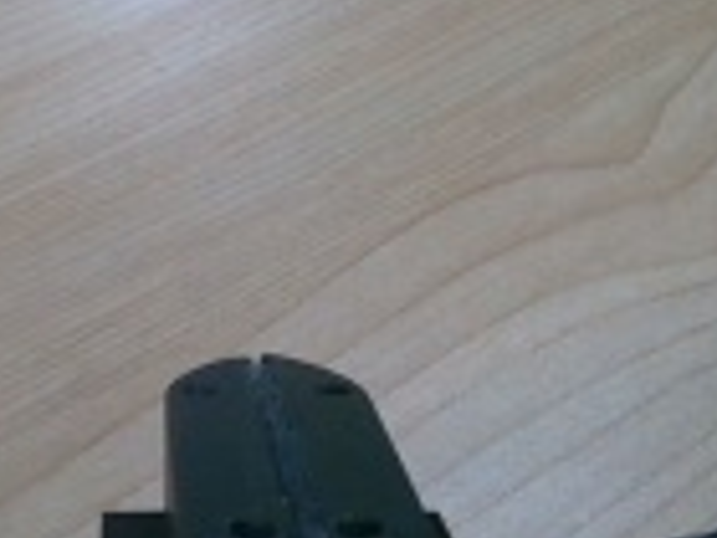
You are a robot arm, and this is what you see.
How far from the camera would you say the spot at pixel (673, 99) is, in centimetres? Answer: 23.9cm.
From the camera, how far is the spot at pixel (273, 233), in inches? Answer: 8.1in.
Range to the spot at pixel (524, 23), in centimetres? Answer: 24.9cm.
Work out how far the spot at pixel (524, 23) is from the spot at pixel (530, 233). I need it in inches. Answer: 2.2in.
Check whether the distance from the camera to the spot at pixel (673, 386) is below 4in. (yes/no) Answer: No.
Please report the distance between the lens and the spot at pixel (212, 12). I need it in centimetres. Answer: 24.3cm.
